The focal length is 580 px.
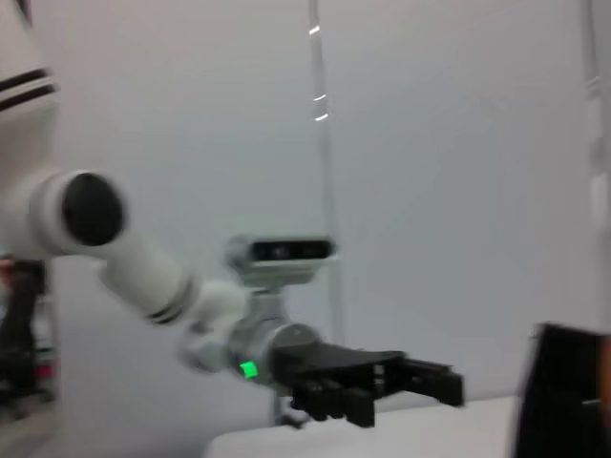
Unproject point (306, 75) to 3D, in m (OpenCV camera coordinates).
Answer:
(-0.007, -0.219, 0.818)

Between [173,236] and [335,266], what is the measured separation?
233 millimetres

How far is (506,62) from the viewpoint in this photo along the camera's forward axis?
0.84 m

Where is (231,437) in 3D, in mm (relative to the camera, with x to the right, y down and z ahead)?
(-111, 286, 802)

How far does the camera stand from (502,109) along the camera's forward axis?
839 millimetres

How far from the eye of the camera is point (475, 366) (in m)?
0.86

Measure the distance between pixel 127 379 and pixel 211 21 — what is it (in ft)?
1.68

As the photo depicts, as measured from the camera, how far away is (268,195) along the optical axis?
82.1 cm

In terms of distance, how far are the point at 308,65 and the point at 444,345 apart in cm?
45.0

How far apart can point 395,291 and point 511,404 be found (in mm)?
230

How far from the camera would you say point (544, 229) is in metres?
0.85

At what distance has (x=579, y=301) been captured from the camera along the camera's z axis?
860 mm

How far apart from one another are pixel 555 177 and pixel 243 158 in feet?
1.48

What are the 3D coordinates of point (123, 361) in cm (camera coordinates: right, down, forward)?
(-26.2, 18.2, 81.1)

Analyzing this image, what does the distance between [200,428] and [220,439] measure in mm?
36

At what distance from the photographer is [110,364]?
0.81 meters

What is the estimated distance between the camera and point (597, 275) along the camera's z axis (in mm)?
860

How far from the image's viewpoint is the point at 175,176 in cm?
80.9
